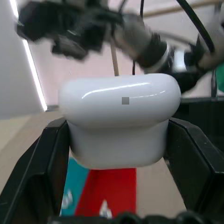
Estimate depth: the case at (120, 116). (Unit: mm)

Roughly 77 mm from the viewpoint.

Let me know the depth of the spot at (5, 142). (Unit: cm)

Looks like 50.4 cm.

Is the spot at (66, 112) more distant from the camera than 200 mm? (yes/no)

No.

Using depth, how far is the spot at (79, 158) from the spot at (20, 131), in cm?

~54.2 cm

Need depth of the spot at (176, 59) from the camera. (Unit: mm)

Close to 321 mm.

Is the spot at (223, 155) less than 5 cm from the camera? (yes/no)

No.

